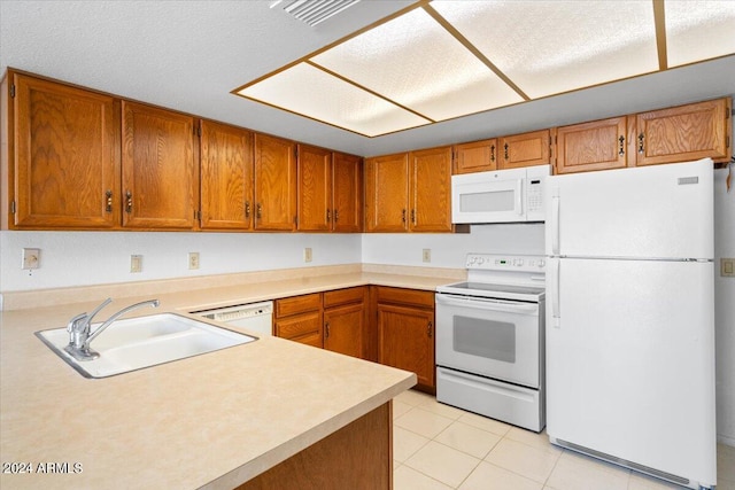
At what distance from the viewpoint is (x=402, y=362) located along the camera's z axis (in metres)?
3.18

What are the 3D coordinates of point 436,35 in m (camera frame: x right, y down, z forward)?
(0.29, -0.88, 1.58)

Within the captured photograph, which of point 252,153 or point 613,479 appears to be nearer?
point 613,479

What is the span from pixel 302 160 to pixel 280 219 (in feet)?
1.87

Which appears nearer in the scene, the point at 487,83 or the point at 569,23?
the point at 569,23

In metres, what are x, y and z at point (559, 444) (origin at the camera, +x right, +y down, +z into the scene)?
(1.16, 1.21, 2.29)

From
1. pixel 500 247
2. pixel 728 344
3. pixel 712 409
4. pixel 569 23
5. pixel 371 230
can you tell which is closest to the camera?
pixel 569 23

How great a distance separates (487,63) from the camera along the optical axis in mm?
1829

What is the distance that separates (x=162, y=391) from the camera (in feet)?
3.09

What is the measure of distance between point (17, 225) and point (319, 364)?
174 centimetres

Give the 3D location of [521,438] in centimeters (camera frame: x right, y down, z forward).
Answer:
(98, 123, 239)

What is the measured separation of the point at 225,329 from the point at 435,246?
2.40 m

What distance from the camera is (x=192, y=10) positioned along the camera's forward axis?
1365mm

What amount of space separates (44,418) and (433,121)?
2.49 meters

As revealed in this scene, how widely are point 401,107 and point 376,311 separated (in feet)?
5.72

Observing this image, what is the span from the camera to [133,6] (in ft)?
4.37

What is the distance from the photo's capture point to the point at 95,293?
2301mm

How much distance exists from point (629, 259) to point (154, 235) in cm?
293

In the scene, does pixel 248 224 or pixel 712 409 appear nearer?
pixel 712 409

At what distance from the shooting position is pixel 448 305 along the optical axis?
9.32 ft

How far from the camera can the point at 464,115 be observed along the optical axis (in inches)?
98.0

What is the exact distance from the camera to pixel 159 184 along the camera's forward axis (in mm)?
2336

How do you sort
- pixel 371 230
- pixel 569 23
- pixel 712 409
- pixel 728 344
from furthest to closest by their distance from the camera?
pixel 371 230, pixel 728 344, pixel 712 409, pixel 569 23
